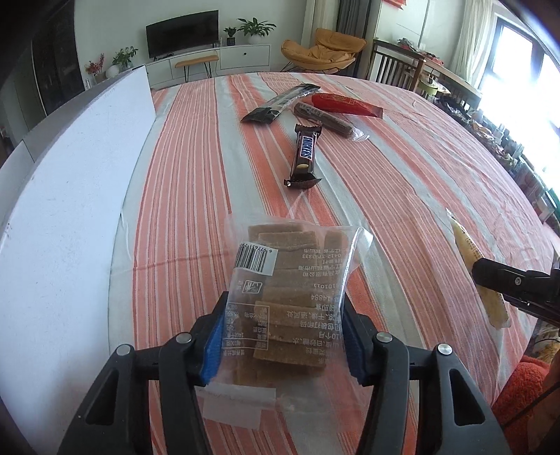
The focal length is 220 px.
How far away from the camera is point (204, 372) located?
6.2 cm

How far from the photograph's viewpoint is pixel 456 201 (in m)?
0.203

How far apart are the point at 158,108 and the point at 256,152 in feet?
0.879

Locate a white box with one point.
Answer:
(70,182)

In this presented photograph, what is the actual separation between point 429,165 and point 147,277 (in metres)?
0.348

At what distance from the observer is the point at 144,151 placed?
0.214 meters

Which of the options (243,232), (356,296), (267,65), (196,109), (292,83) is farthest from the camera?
(267,65)

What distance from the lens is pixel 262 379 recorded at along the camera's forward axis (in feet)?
0.336

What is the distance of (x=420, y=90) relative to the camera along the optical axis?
1.281 metres

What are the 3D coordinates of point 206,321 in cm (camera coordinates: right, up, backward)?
(-3.4, -3.6, -8.7)

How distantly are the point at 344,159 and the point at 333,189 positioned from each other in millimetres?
57

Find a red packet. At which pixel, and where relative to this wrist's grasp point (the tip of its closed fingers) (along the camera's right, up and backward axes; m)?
(345, 104), offset (0.092, 0.234, -0.131)

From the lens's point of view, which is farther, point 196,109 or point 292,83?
point 292,83

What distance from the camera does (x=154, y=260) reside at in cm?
13.7

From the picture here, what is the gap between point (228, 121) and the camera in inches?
9.87

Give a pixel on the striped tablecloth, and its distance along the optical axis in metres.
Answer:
(402,174), 0.214 metres

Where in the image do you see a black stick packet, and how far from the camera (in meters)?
[280,103], 0.265 meters

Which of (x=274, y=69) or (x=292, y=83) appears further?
(x=274, y=69)

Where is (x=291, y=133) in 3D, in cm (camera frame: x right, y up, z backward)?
(1.0, 13.0, -23.9)

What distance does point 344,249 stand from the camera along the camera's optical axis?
0.118m

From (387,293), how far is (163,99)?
490 millimetres
